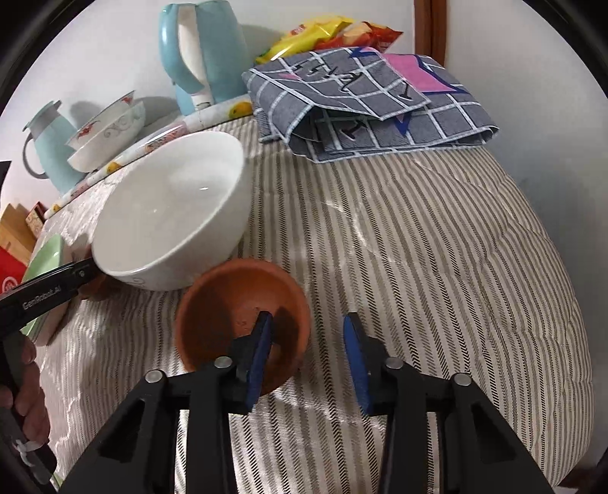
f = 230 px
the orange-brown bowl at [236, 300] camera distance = 5.0 in
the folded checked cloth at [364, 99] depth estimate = 7.8 in
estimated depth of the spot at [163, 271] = 3.9 in
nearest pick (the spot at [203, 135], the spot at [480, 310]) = the spot at [480, 310]
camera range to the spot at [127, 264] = 4.8 in
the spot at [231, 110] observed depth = 10.0 in
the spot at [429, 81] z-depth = 7.5 in
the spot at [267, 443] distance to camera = 3.8 in
